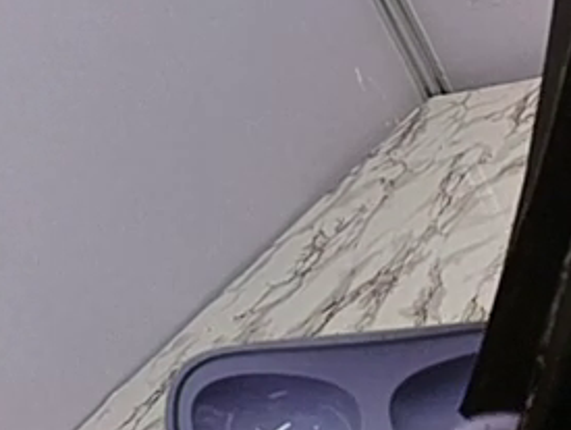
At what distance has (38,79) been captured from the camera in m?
0.674

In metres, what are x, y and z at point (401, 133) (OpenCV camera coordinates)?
(0.155, -0.108, 0.924)

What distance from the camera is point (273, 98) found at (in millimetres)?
850

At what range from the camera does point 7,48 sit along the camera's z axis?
25.68 inches

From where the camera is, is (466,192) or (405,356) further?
(466,192)

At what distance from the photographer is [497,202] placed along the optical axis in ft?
2.057

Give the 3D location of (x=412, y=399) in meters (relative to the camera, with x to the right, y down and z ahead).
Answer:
(0.019, 0.029, 0.106)

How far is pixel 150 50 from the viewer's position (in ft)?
2.465

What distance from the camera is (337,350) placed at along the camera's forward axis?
0.355ft

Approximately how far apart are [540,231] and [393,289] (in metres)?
0.517

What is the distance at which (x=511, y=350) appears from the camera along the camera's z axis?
0.093 metres

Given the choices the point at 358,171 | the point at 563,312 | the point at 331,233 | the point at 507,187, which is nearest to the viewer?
the point at 563,312

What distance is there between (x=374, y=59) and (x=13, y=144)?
1.691ft

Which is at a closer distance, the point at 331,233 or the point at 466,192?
the point at 466,192

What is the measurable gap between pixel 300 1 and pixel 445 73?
0.256 meters

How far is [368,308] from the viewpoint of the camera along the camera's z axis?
597mm

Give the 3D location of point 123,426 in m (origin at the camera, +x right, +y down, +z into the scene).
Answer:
(-0.157, 0.202, 0.642)

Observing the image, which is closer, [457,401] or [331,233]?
[457,401]

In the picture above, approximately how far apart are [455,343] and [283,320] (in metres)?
0.556

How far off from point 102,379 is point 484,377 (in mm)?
667

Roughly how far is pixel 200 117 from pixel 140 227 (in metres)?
0.144

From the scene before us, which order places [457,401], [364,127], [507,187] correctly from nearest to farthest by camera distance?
1. [457,401]
2. [507,187]
3. [364,127]

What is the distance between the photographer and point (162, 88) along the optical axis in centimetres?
76.0
